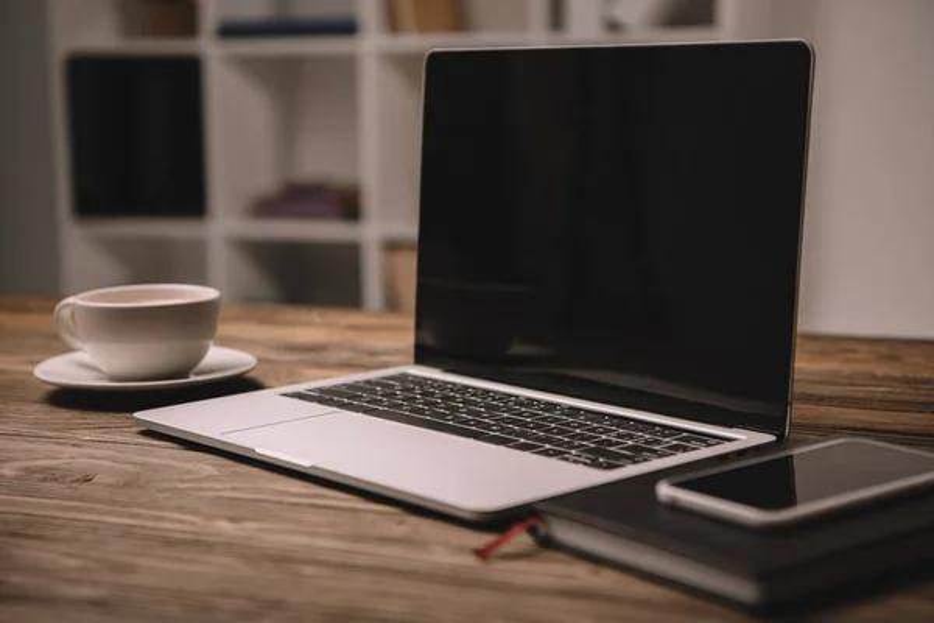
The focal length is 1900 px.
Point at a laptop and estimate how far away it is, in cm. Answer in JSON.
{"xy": [570, 284], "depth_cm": 116.4}
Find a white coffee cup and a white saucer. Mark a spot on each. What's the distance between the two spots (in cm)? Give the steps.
White coffee cup: at (142, 327), depth ≈ 119.3 cm
White saucer: at (97, 379), depth ≈ 121.8 cm
Gap across the image ≈ 4.7 cm
Depth gap = 121.8 - 119.3 = 2.5 cm
Distance = √(gap across the image² + depth gap²) = √(4.7² + 2.5²) = 5.3 cm
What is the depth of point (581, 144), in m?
1.151
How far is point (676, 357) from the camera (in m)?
1.101
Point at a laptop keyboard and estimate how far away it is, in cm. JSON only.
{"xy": [509, 421], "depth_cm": 107.6}
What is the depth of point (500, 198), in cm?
120.1
